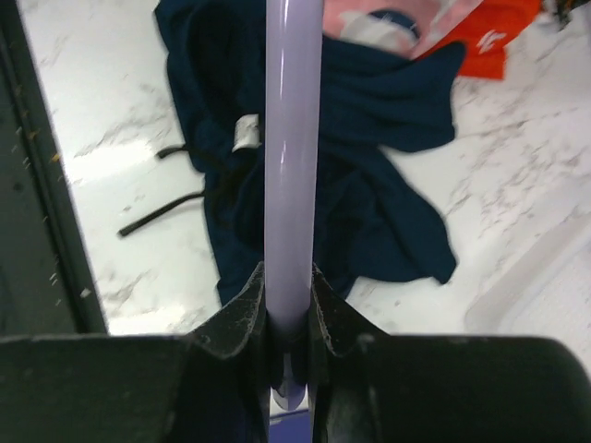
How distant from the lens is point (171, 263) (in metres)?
0.38

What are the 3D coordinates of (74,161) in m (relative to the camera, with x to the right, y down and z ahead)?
(-0.223, -0.061, 0.364)

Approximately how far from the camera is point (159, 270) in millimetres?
375

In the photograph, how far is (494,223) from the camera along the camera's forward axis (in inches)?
18.16

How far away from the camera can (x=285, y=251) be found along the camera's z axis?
0.285 ft

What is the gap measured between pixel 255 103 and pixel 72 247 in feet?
0.77

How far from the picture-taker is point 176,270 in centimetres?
37.9

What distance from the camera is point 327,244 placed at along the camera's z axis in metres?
0.37

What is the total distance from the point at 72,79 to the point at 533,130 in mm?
563

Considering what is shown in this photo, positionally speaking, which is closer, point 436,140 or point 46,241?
point 46,241

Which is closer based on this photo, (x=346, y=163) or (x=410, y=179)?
(x=346, y=163)

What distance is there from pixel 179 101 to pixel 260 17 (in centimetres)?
11.7

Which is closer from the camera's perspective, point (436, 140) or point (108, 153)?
point (108, 153)

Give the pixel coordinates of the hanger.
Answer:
(286,138)

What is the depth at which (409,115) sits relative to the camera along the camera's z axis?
0.41m

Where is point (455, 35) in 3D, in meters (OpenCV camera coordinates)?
(0.200, -0.231, 0.442)

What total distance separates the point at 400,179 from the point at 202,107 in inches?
9.11

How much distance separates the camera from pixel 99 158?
369 millimetres
